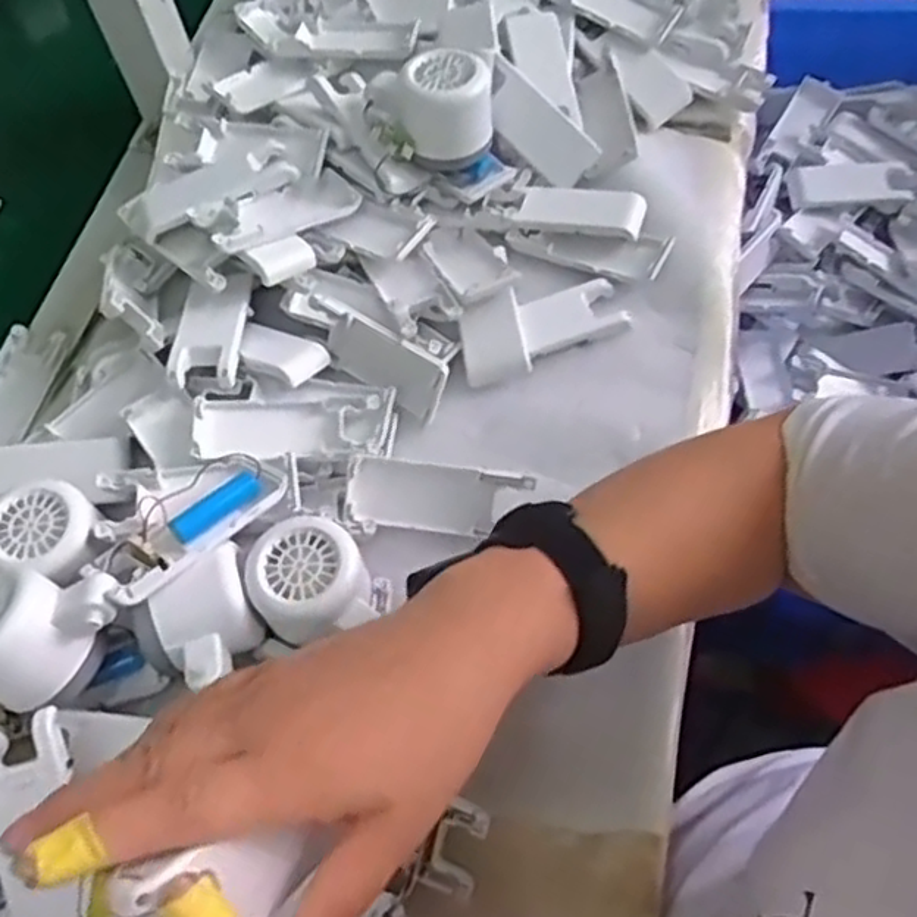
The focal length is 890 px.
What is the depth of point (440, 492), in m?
0.504
